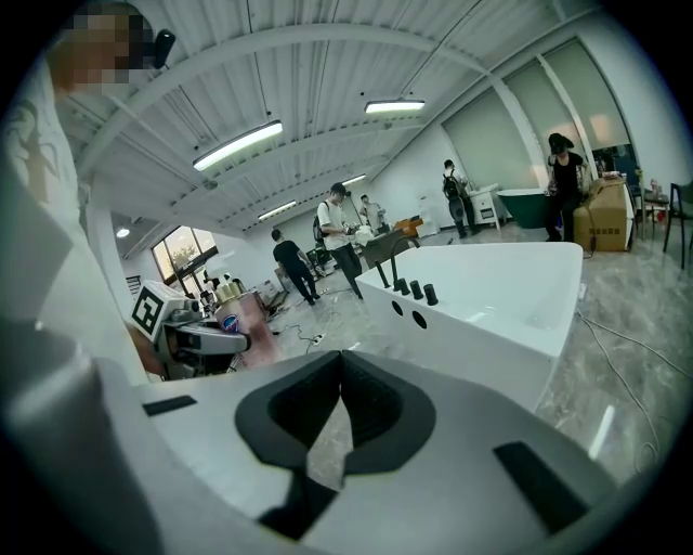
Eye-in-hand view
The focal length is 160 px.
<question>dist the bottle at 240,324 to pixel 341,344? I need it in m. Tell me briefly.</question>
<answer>Measured point to point, the bottle at 240,324 and pixel 341,344 are 1.58 metres apart.</answer>
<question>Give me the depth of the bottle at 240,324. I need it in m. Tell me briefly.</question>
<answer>From where the picture was taken, the bottle at 240,324 is about 0.21 metres away.</answer>
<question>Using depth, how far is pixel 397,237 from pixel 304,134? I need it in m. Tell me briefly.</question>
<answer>Between pixel 397,237 and pixel 304,134, the distance is 2.42 metres.</answer>
